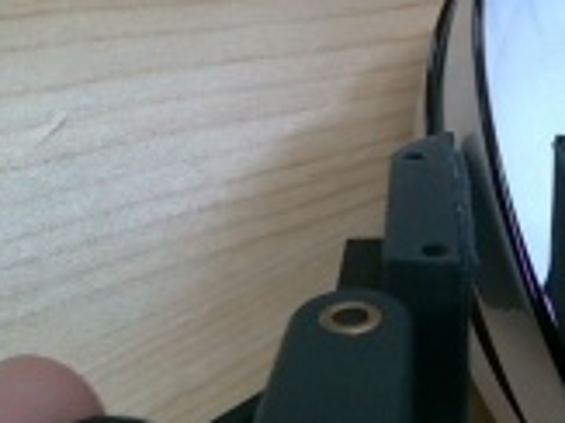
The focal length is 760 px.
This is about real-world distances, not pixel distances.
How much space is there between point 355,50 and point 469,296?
0.394ft

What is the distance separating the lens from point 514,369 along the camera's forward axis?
10.0cm

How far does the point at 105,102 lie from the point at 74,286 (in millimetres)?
37

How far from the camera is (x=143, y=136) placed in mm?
155

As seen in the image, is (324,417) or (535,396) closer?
(324,417)

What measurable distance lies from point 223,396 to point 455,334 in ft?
0.243

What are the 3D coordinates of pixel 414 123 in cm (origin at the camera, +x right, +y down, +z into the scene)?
(3.3, -2.2, 18.7)

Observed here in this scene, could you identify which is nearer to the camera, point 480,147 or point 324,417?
point 324,417

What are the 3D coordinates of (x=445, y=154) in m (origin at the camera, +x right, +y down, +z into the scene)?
(0.022, -0.008, 0.099)

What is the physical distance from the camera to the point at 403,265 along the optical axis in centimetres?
7.7

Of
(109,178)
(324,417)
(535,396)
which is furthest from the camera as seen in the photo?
(109,178)

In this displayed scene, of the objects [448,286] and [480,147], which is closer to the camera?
[448,286]

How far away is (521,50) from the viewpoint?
171mm

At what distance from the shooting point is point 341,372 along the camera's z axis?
6.6 centimetres

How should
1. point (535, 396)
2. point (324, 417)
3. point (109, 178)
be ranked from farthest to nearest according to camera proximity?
point (109, 178) → point (535, 396) → point (324, 417)

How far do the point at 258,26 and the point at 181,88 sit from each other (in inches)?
1.06

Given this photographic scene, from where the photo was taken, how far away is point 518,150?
16.7cm

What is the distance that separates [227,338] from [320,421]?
0.088 meters

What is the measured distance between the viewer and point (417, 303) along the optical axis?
7.7 centimetres

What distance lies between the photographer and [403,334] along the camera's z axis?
0.069 meters

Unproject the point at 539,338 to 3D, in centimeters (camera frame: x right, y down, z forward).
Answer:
(3.2, 1.6, 9.1)

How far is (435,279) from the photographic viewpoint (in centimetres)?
7.6
